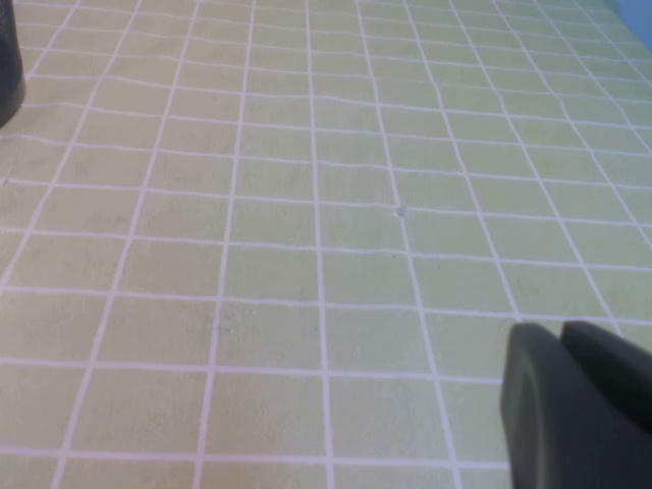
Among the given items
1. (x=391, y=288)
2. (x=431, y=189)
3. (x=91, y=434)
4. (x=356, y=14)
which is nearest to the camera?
(x=91, y=434)

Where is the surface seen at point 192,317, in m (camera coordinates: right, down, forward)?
(-0.063, 0.028, 0.295)

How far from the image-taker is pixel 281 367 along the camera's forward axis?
0.916 ft

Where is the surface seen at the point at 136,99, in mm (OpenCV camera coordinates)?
(-129, -109, 427)

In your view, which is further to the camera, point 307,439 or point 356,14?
point 356,14

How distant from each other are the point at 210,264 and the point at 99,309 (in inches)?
2.33

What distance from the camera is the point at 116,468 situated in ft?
0.77

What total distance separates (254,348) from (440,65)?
32.5cm

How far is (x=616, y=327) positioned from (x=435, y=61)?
0.919ft

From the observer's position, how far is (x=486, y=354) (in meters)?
0.30

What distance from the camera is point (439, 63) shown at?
1.676 ft

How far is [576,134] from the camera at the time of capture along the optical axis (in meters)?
0.46

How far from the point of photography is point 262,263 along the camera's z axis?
328 millimetres

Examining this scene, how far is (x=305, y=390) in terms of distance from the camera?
0.27 metres

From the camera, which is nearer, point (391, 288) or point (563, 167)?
point (391, 288)

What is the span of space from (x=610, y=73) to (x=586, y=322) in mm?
302

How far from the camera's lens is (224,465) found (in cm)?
24.1

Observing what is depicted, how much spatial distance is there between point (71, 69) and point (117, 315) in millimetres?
238

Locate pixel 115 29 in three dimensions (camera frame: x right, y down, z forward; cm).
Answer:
(-16.5, -18.2, 49.5)

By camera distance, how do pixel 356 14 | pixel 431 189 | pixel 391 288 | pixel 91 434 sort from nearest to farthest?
pixel 91 434 < pixel 391 288 < pixel 431 189 < pixel 356 14

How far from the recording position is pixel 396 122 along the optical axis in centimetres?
44.2

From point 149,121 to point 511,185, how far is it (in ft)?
0.79
